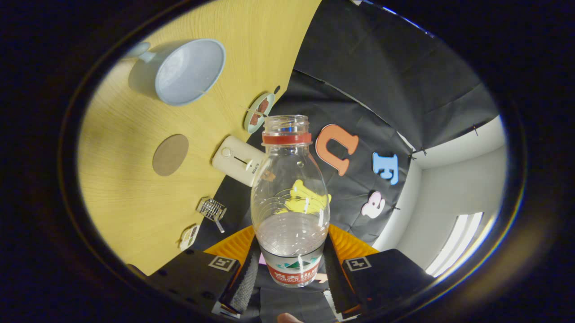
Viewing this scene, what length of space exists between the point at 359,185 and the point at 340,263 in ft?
3.303

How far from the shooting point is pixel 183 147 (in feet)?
0.840

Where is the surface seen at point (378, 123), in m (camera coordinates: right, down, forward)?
(0.727, -0.424, 1.030)

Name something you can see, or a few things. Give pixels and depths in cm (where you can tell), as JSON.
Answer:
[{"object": "small round dish", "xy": [261, 108], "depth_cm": 50.5}, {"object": "little wire basket", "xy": [212, 209]}, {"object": "small white box", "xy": [238, 160], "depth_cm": 42.1}, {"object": "wooden table", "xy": [134, 197]}, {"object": "round brown coaster", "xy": [170, 154], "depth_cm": 22.1}, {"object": "clear plastic bottle", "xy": [289, 202]}]

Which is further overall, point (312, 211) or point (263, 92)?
point (263, 92)

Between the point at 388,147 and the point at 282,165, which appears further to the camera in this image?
the point at 388,147

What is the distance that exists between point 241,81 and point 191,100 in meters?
0.273

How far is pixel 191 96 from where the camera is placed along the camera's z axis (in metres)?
0.103

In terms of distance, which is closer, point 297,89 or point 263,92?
point 263,92

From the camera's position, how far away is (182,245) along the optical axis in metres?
0.396

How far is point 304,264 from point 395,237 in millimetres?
1883

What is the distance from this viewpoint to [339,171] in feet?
2.985

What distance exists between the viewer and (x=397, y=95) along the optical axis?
0.727 metres

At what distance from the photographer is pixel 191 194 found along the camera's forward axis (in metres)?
0.382

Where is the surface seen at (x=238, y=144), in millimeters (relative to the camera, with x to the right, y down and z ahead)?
(-166, -83, 437)

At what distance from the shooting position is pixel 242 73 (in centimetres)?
27.9

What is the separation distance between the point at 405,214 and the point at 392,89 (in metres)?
1.520

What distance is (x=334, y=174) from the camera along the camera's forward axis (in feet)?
2.954
